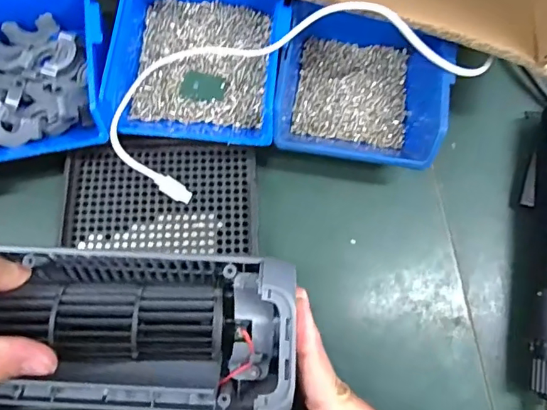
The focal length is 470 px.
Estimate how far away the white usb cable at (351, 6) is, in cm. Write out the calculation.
Endpoints: (109, 134), (491, 57)
Actual size: about 26.9 cm
Apparent size = sqrt((491 - 109)^2 + (134 - 57)^2) = 390 px
Depth = focal length * actual size / apparent size = 470 * 26.9 / 390 = 32.4 cm
